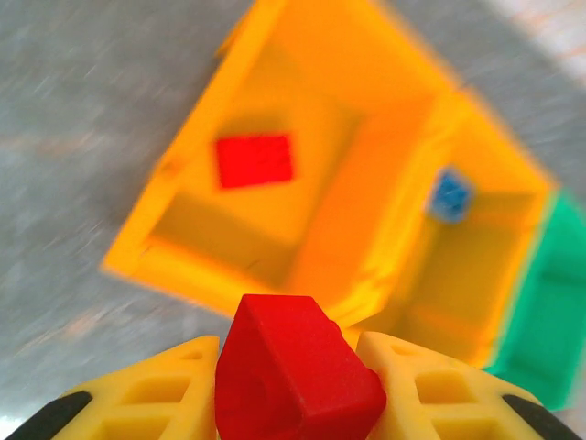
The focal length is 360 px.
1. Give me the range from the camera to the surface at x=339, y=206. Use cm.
It's roughly 24.1 centimeters from the lens.
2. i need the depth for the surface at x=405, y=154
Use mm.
Approximately 210 millimeters.
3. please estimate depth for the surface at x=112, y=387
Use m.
0.060 meters or so.
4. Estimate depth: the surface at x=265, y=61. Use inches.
Depth: 9.2 inches.
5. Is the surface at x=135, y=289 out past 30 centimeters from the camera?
no
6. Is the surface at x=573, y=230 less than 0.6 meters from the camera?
yes
